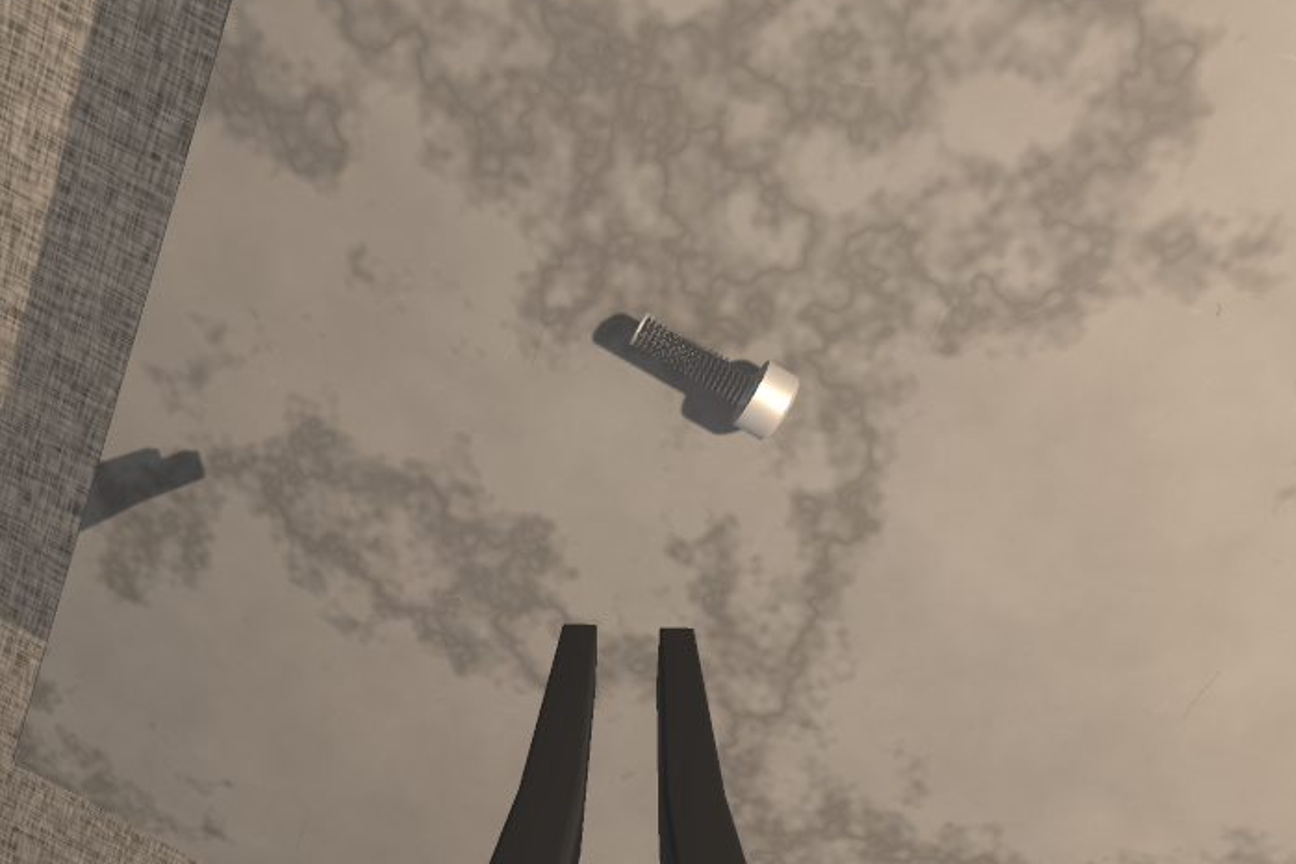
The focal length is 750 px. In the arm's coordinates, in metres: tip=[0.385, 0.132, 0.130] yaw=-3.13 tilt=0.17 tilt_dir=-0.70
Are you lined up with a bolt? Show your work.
Bolt: pixel (727, 379)
Where the gripper would land: (701, 372)
Gap right in the image ≈ 0.011 m
Gap up in the image ≈ -0.002 m
Image right, in the arm's axes = (cos(yaw), sin(yaw)) = (cos(-3.13), sin(-3.13)) = (-1.000, -0.012)
Image up, in the arm's axes = (-sin(yaw), cos(yaw)) = (0.012, -1.000)
Move = gap right × image right + gap up × image up = 0.011 × (-1.000, -0.012) + (-0.002) × (0.012, -1.000) = (-0.011, 0.002) m
Goal = tip + move = (0.385, 0.132) + (-0.011, 0.002) = (0.374, 0.134) m
Distance to move = √((-0.011)² + 0.002²) = 0.011 m
Lined up (within 0.02 m)? 0.011 < 0.02, so yes
